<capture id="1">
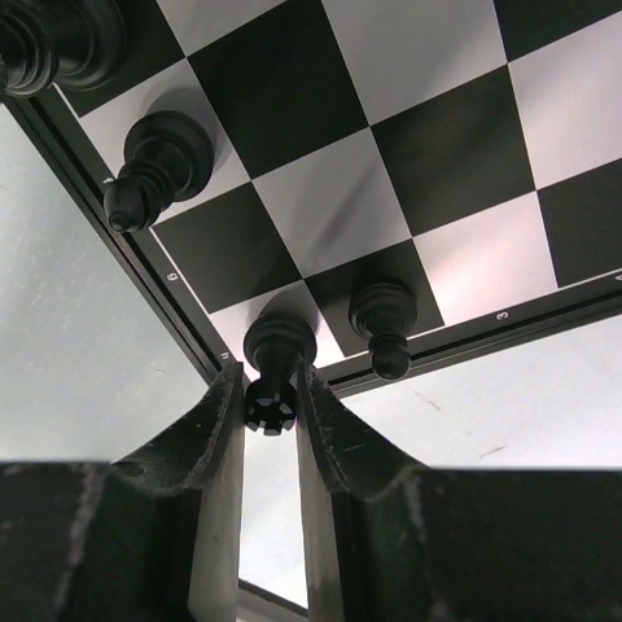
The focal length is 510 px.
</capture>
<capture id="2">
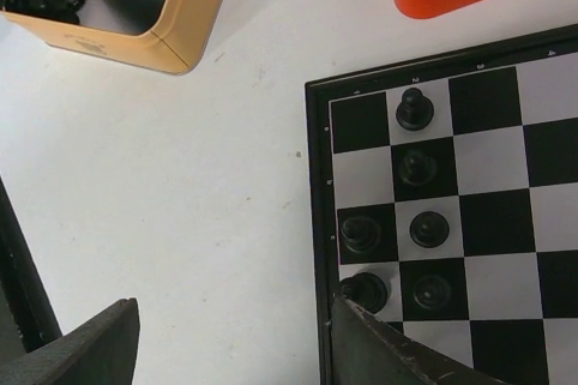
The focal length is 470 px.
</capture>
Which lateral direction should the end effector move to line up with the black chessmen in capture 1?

Left

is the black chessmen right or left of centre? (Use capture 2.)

Right

